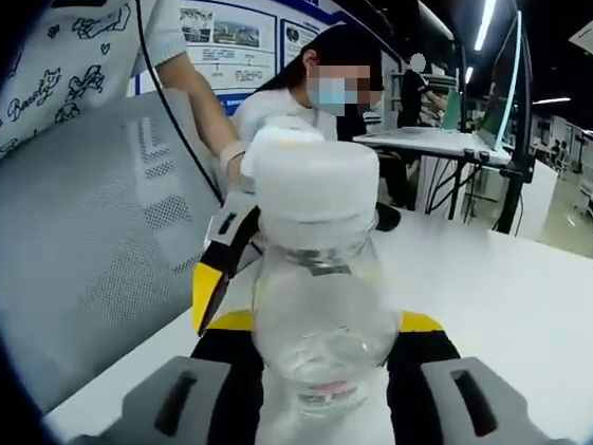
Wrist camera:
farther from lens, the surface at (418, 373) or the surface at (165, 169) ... the surface at (165, 169)
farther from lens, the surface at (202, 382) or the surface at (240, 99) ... the surface at (240, 99)
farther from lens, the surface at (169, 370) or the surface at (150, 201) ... the surface at (150, 201)
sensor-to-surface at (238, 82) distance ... 1331 millimetres
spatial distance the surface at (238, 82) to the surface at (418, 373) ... 1709 millimetres
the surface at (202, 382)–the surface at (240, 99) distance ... 1666 millimetres
